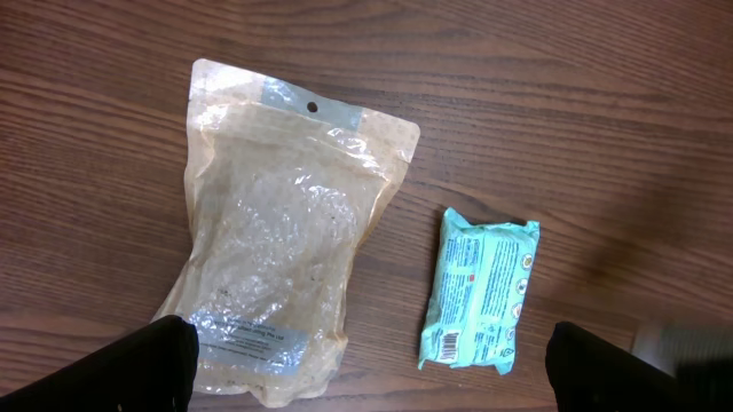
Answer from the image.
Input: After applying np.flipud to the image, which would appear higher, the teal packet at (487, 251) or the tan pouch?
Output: the teal packet
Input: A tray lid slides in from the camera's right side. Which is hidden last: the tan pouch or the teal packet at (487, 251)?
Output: the tan pouch
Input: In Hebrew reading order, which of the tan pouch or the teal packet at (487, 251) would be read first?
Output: the teal packet
